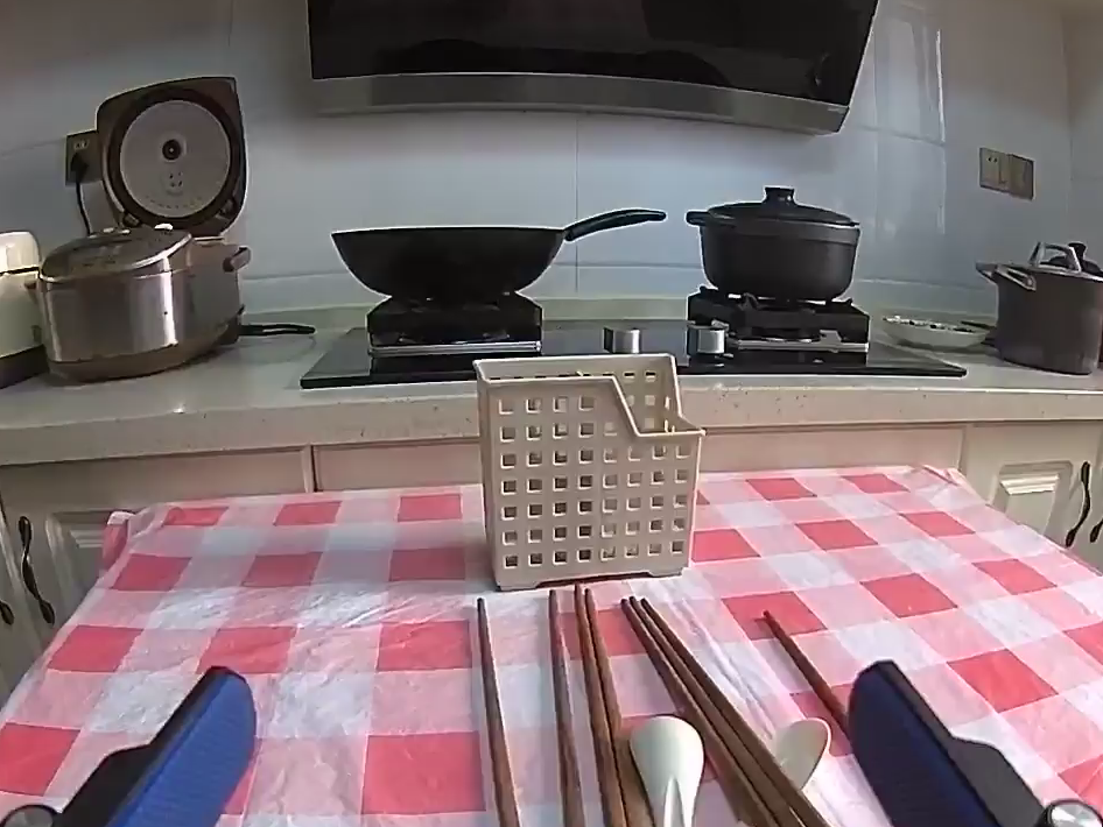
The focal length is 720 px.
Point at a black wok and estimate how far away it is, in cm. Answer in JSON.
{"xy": [449, 264], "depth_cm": 82.5}
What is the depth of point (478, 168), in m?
1.151
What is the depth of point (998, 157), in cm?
127.4
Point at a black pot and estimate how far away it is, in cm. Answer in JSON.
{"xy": [773, 249], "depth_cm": 88.9}
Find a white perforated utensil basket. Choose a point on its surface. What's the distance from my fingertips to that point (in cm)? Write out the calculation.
Where the fingertips would meet: pixel (552, 659), depth ≈ 13.1 cm
White perforated utensil basket: pixel (591, 449), depth ≈ 47.4 cm
Forward = object depth - fingertip depth = 47.4 - 13.1 = 34.3 cm
Right of the fingertips ≈ 2.5 cm
Down from the fingertips ≈ -5.0 cm
Straight-line distance = sqrt(forward^2 + right^2 + down^2) = sqrt(34.3^2 + 2.5^2 + (-5.0)^2) = 34.8 cm
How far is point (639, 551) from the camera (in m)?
0.507
